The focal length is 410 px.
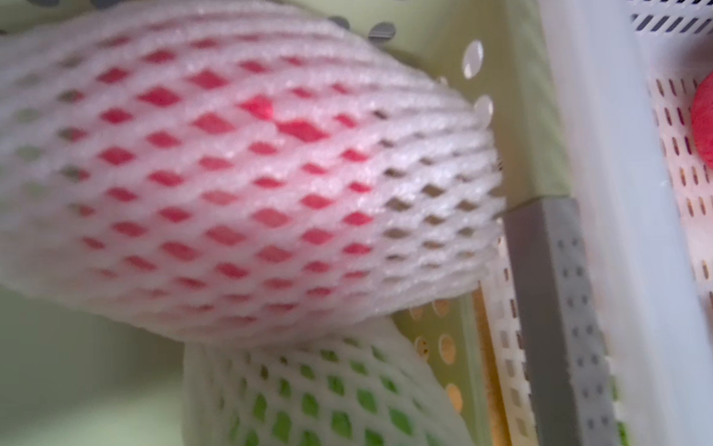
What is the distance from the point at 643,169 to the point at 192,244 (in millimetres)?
83

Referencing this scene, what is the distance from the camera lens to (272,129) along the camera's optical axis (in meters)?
0.080

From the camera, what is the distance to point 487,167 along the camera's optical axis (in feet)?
0.330

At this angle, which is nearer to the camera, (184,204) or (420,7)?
(184,204)

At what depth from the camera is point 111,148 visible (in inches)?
2.91

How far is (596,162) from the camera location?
8.3 cm

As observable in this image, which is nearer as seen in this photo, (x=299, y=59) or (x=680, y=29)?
(x=299, y=59)

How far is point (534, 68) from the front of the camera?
106 mm

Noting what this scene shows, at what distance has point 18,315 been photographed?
119 millimetres

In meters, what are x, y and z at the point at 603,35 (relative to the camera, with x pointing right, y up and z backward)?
(0.045, 0.032, -0.085)

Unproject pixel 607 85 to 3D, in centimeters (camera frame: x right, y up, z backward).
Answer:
(4.6, 2.3, -8.3)

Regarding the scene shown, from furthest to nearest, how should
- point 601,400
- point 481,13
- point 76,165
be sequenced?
1. point 481,13
2. point 601,400
3. point 76,165

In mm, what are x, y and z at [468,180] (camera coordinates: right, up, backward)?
(25, 8, -97)

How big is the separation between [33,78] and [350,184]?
2.41 inches

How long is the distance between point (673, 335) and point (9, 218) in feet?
0.392

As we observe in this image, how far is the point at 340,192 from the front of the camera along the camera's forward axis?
0.273ft

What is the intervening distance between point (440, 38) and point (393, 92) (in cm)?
4.6

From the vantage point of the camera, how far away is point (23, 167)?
0.238ft

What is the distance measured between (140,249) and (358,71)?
0.054m

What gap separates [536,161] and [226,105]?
7.1 centimetres

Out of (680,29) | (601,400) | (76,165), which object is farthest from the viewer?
(680,29)

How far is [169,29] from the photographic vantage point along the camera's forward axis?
81 mm
